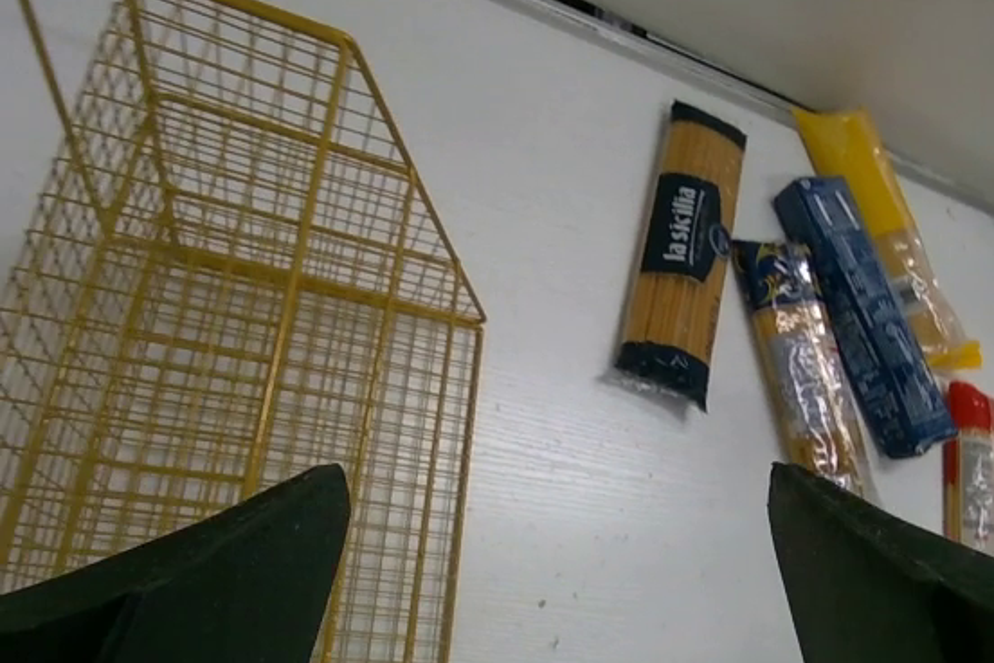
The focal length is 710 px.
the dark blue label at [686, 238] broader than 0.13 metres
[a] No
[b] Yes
[a] No
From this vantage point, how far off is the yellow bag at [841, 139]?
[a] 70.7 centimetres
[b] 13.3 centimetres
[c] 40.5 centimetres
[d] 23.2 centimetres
[a] 70.7 centimetres
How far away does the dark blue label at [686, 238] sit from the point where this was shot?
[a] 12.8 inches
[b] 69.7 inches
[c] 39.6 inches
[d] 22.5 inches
[d] 22.5 inches
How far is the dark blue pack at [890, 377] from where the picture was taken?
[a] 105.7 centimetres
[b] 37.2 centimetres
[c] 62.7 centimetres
[c] 62.7 centimetres
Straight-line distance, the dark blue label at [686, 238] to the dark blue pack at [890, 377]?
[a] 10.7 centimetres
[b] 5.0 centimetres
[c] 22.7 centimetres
[c] 22.7 centimetres
